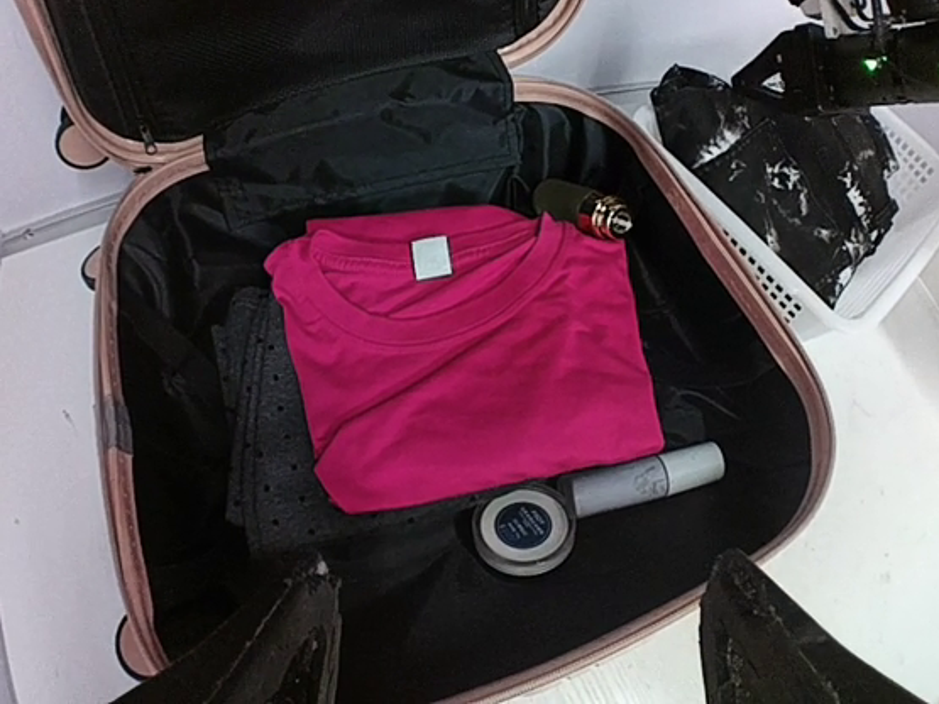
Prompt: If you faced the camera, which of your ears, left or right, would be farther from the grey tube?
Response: right

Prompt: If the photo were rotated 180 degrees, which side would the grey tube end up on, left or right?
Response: left

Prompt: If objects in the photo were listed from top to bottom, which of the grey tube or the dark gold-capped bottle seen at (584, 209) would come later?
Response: the grey tube

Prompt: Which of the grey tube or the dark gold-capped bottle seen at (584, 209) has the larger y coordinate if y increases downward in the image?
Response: the grey tube

